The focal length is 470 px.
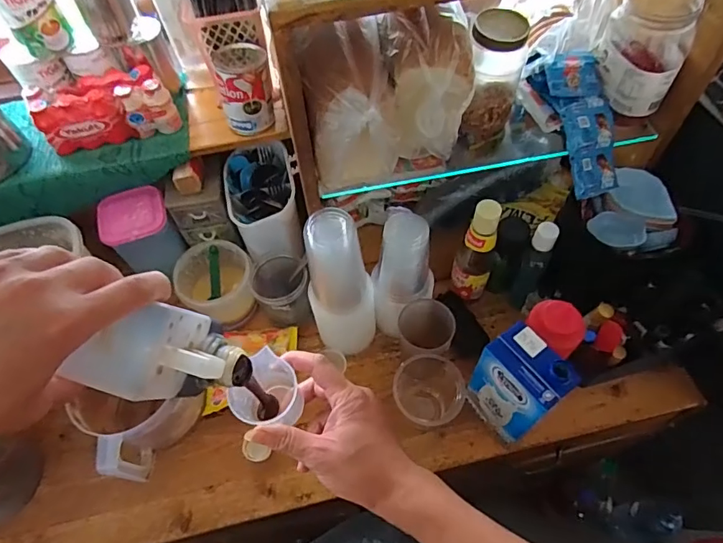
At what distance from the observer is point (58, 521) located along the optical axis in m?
0.64

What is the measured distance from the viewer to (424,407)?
0.69m

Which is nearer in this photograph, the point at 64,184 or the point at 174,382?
the point at 174,382

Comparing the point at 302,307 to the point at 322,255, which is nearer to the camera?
the point at 322,255

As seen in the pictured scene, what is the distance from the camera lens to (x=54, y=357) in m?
0.24

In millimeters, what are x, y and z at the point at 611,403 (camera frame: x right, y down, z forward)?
(364, 192, 686)

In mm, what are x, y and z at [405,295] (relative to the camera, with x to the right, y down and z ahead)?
(63, 34, 675)

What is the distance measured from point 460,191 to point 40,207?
0.63 metres

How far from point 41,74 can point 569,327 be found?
78.9cm

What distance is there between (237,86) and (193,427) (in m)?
0.49

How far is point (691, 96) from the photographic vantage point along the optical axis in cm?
58.6

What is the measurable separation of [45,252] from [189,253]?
0.48 m

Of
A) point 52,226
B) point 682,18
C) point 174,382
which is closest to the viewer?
point 174,382

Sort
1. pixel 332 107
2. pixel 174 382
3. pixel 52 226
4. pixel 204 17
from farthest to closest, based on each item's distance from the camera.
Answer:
pixel 52 226
pixel 204 17
pixel 332 107
pixel 174 382

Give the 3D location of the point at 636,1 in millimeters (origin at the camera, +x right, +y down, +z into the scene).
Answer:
(355, -348, 609)

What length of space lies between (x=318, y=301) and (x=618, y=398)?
46.0 cm

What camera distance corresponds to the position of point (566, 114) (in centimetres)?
60.3

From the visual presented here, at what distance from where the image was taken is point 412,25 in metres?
0.49

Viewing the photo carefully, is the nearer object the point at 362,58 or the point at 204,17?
the point at 362,58

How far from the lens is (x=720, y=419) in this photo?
3.503ft

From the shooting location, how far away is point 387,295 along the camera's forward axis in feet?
2.25

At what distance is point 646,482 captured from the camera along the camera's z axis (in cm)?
125.5

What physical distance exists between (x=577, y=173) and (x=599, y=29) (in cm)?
19.5
